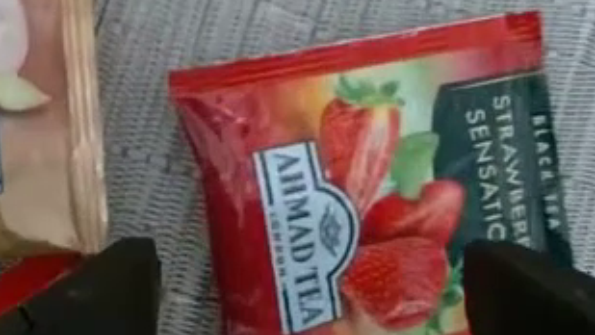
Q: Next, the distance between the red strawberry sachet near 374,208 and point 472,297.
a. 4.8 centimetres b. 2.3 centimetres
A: b.
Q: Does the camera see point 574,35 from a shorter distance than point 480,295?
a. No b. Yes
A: a.
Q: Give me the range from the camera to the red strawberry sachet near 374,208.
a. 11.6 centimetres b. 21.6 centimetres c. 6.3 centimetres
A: a.
